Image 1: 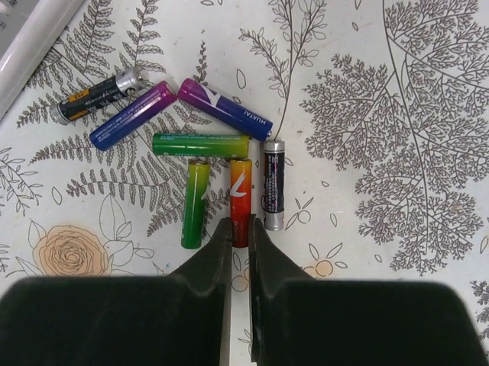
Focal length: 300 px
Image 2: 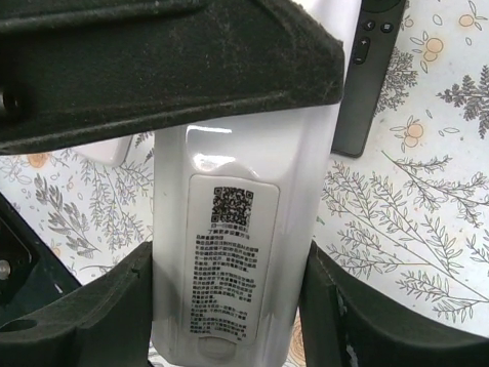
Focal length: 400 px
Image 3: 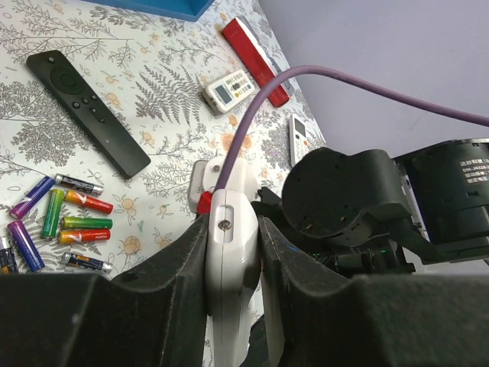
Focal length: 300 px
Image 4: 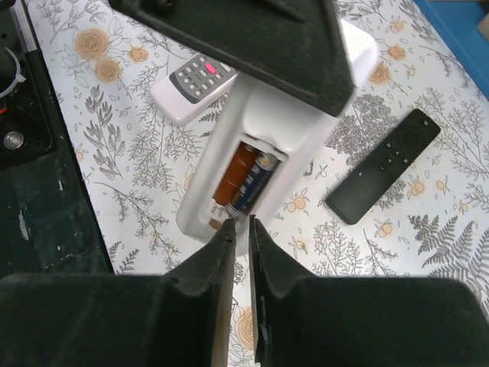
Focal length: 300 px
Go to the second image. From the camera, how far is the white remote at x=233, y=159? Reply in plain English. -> Along the camera's viewing axis, the white remote at x=233, y=159 is 10.4 centimeters out.
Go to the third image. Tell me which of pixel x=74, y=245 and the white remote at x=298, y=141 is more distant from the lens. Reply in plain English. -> Of the two, pixel x=74, y=245 and the white remote at x=298, y=141, the farther is the white remote at x=298, y=141.
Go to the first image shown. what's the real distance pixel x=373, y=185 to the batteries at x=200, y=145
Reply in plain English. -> The distance from pixel x=373, y=185 to the batteries at x=200, y=145 is 8.5 centimeters.
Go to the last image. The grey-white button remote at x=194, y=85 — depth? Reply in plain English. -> In camera coordinates, the grey-white button remote at x=194, y=85 has a depth of 31.7 centimeters.
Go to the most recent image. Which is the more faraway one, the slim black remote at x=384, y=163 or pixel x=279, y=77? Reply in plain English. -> Of the slim black remote at x=384, y=163 and pixel x=279, y=77, the one sitting further away is the slim black remote at x=384, y=163.
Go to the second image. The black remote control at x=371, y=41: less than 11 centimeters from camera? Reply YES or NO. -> NO.
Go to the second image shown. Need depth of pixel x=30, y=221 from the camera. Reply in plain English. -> The estimated depth of pixel x=30, y=221 from the camera is 39.6 centimeters.
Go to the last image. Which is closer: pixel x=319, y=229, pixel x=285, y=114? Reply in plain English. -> For pixel x=319, y=229 versus pixel x=285, y=114, closer to the camera is pixel x=285, y=114.
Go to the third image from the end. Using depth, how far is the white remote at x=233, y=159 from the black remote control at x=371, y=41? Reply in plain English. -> In the real scene, the white remote at x=233, y=159 and the black remote control at x=371, y=41 are separated by 22.1 centimeters, point to point.
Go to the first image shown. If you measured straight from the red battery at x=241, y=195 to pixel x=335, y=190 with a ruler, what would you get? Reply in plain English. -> Measured in 3D, the distance from the red battery at x=241, y=195 to pixel x=335, y=190 is 4.7 centimeters.
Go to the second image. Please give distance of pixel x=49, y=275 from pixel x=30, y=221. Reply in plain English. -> Taking depth into account, pixel x=49, y=275 and pixel x=30, y=221 are 5.8 centimeters apart.
